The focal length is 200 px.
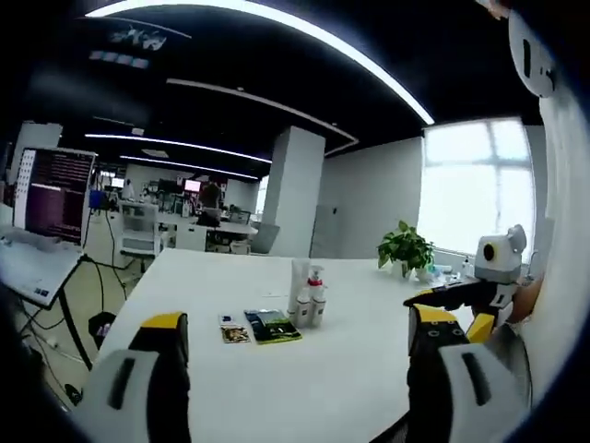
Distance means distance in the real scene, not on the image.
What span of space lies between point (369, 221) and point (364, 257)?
584 millimetres

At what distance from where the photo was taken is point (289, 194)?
120.70 inches

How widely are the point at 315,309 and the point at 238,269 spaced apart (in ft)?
1.70

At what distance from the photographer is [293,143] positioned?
10.005 ft

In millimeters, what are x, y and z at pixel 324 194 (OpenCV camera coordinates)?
(582, -608, 4230)

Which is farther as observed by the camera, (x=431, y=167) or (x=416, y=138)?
(x=416, y=138)

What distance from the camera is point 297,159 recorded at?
10.160ft

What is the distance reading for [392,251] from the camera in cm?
108.4

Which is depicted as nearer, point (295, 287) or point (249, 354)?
point (249, 354)

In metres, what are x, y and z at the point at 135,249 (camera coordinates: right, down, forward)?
(-1.546, 0.263, 1.358)

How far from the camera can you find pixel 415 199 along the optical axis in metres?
2.40

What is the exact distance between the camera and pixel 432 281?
104.4cm

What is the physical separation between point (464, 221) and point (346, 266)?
1.81 m

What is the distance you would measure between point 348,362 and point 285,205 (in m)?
2.79

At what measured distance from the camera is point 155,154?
14.143 feet

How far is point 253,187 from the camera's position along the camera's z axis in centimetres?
563.8

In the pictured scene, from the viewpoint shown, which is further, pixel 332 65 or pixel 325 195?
pixel 325 195
